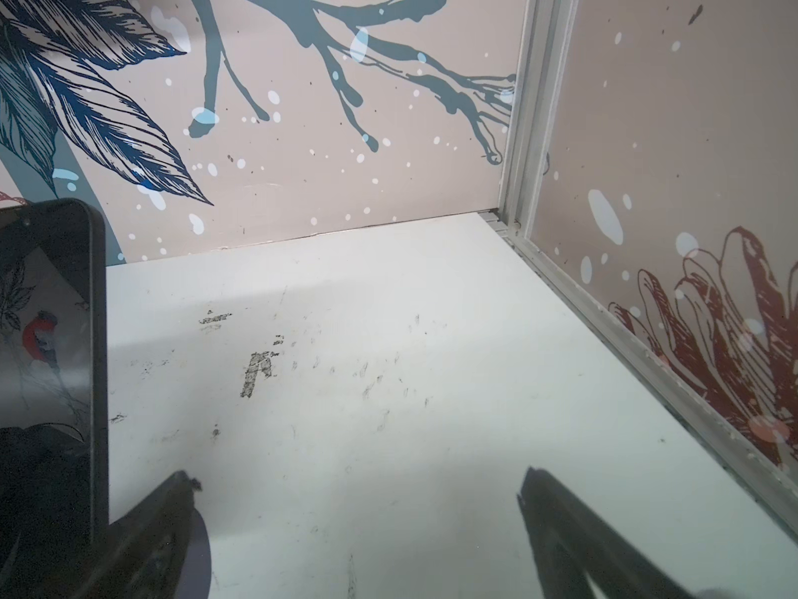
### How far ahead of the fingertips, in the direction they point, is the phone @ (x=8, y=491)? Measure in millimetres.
18

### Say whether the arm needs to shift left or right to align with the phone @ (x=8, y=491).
left

